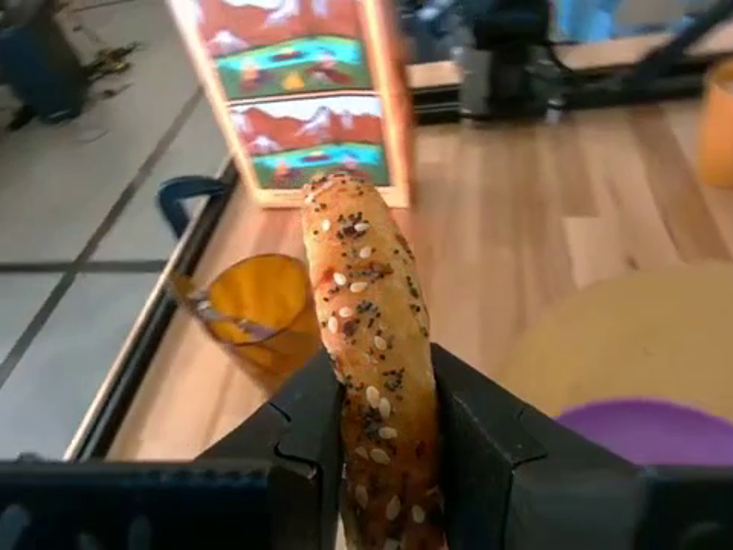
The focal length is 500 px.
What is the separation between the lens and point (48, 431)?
1.514m

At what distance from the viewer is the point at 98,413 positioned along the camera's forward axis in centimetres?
44.7

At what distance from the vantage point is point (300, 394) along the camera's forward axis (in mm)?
77

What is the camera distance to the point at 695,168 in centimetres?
53.5

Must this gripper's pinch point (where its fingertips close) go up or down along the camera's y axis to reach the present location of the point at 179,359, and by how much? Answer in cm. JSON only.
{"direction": "down", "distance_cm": 6.5}

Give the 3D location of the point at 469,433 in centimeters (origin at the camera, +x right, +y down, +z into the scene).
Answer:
(1.5, 2.3, 7.1)

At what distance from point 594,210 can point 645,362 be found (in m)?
0.188

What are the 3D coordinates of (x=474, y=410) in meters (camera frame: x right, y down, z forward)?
(0.016, 0.020, 0.073)

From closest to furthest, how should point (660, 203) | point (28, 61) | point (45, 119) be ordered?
point (660, 203) < point (28, 61) < point (45, 119)

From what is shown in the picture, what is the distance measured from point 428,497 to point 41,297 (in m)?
2.339

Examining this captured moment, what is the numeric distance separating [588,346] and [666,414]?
3.25 inches

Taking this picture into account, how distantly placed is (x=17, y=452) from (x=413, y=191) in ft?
5.244

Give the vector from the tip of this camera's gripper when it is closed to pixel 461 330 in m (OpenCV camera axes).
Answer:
(0.081, 0.030, 0.342)

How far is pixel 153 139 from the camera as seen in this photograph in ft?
9.055

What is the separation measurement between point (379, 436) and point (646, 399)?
1.097 ft

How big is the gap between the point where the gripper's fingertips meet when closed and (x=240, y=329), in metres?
0.284

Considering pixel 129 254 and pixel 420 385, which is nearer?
pixel 420 385

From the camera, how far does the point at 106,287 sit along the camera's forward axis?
6.393 ft

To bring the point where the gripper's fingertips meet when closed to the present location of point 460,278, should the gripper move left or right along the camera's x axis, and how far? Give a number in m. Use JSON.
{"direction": "right", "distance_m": 0.087}

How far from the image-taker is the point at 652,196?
0.521m

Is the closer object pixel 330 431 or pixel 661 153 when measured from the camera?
pixel 330 431

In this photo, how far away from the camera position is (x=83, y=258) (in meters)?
2.113

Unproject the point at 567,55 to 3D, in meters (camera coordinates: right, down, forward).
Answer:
(0.289, -0.317, 0.727)

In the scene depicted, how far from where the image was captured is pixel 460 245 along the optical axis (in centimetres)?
52.5

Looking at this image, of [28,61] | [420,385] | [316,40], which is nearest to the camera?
[420,385]

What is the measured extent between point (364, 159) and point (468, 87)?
211 mm

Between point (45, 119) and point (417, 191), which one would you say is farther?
point (45, 119)
